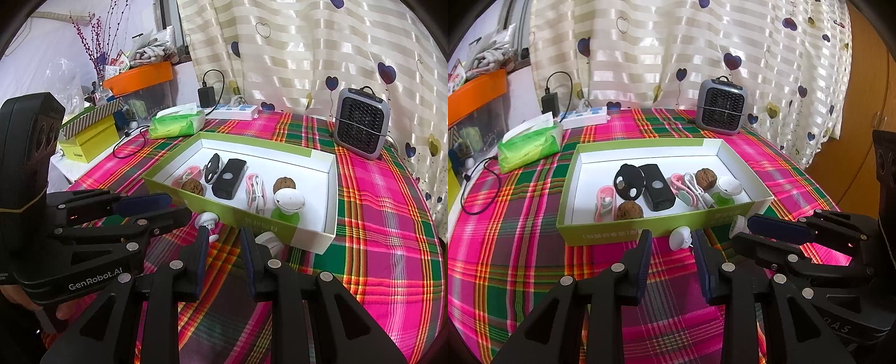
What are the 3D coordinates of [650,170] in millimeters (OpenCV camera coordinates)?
(-28, -26, 217)

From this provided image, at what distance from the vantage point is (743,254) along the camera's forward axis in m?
0.114

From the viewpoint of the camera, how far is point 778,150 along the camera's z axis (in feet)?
1.335

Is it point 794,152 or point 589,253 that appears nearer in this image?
point 589,253

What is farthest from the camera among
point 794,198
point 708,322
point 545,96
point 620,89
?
point 620,89

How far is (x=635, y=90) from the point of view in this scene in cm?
44.4

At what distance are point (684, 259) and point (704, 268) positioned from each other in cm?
8.3

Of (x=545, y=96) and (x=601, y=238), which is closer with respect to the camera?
(x=601, y=238)

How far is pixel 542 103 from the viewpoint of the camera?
0.294 meters

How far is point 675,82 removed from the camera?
447 millimetres

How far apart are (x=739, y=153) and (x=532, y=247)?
1.273ft

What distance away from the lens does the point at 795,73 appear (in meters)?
0.446

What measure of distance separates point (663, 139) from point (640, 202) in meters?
0.113

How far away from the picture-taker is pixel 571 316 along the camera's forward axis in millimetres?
46

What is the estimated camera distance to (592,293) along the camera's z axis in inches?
2.43

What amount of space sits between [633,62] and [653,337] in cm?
55.1

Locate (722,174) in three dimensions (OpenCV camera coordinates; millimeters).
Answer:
(82, -26, 270)

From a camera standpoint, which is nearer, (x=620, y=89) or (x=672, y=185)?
(x=672, y=185)

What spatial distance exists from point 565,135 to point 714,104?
0.350m

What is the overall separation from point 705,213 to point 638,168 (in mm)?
93

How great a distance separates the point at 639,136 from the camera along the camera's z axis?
0.338m

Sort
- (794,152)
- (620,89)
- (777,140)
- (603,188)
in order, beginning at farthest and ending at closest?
1. (794,152)
2. (777,140)
3. (620,89)
4. (603,188)

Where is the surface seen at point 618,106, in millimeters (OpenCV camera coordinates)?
(-163, -257, 466)
